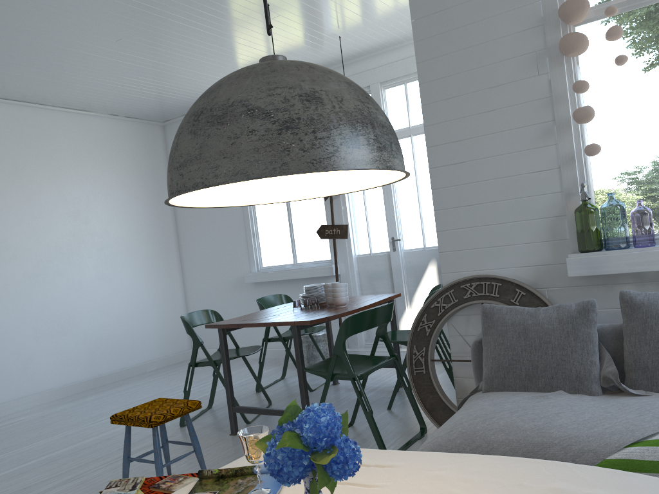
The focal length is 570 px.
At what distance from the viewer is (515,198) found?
3692 mm

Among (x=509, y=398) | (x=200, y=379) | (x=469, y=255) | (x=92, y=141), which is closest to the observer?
(x=509, y=398)

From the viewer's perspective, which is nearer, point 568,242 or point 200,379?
point 568,242

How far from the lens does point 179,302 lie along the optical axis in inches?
346

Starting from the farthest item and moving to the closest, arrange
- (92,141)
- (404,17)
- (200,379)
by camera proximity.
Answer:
(92,141) → (200,379) → (404,17)

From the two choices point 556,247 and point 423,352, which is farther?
point 423,352

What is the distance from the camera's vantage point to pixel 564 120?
137 inches

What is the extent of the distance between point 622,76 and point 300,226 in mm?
4800

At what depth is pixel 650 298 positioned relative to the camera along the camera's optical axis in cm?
293

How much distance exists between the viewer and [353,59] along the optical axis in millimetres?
6885

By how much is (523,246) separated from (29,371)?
589 centimetres

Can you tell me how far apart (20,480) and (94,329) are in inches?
137

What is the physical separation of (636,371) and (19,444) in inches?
200

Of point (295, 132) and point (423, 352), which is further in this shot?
point (423, 352)

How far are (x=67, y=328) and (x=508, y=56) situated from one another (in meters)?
6.12

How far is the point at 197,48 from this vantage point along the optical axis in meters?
5.96

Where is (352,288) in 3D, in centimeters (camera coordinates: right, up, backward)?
(29, -39, -719)

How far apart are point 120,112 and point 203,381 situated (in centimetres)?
393

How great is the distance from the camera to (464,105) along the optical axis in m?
3.83

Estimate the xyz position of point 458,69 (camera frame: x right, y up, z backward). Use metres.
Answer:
(0.87, 1.26, -3.83)

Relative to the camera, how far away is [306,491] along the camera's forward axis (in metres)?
1.37

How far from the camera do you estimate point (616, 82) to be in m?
3.38

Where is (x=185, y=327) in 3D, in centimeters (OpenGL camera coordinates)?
(-127, -62, -505)
